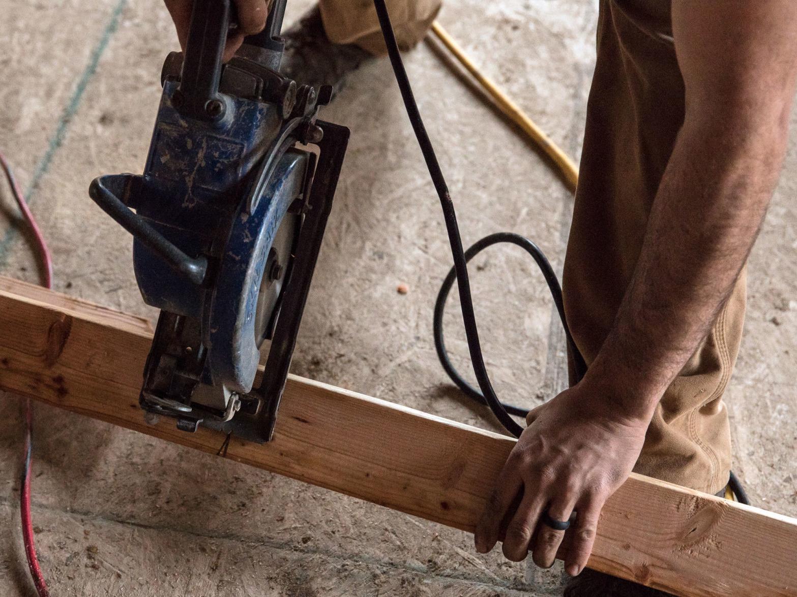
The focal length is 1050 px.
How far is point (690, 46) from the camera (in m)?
0.85
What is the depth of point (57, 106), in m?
1.49
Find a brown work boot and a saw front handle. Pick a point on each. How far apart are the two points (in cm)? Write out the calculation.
Brown work boot: at (318, 54), depth ≈ 156.1 cm
Saw front handle: at (144, 227), depth ≈ 83.0 cm
Gap across the image ≈ 31.9 cm
Depth gap = 156.1 - 83.0 = 73.1 cm
Straight-line distance = sqrt(gap across the image^2 + depth gap^2) = sqrt(31.9^2 + 73.1^2) = 79.8 cm
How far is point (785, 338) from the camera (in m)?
1.36
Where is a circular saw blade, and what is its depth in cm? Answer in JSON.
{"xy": [275, 276], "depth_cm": 95.3}
